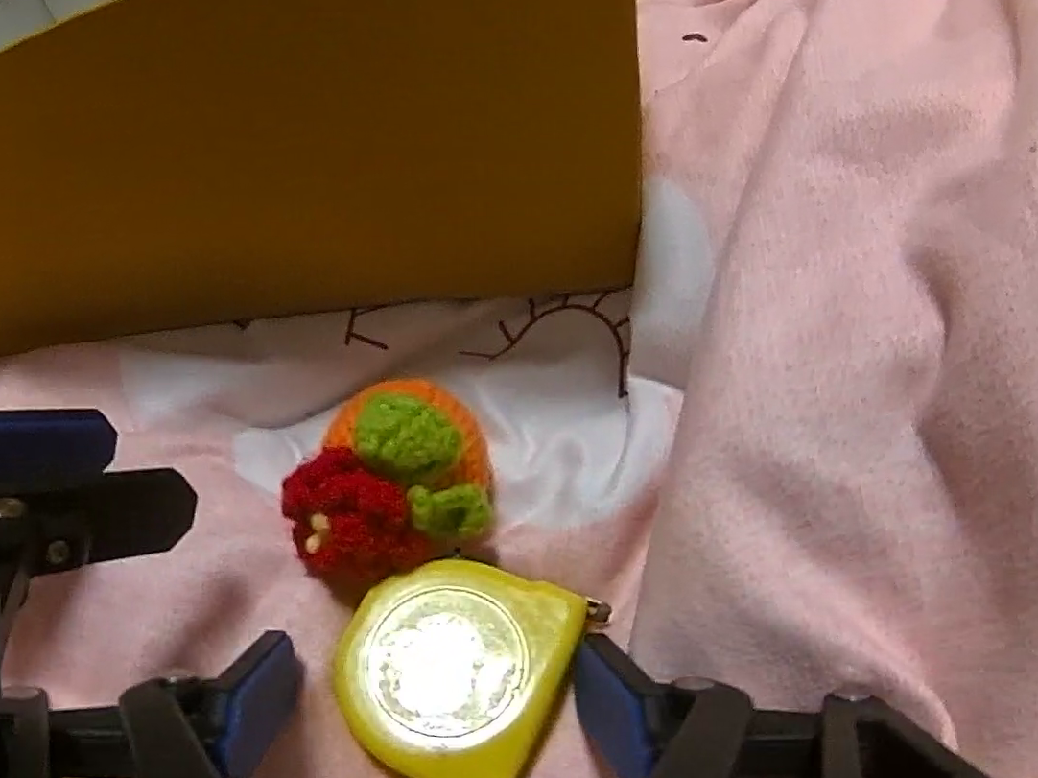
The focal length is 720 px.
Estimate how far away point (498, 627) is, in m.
0.140
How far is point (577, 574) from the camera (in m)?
0.172
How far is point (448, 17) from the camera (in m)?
0.133
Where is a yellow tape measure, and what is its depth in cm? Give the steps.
Location: (459, 677)
Opposite edges: (399, 777), (500, 569)
Span in the image = √((500 - 399)² + (777 - 569)²) = 231 px
Actual span ≈ 4.7 cm
Distance = focal length × actual span / span in the image = 720 × 4.7 / 231 = 14.6 cm
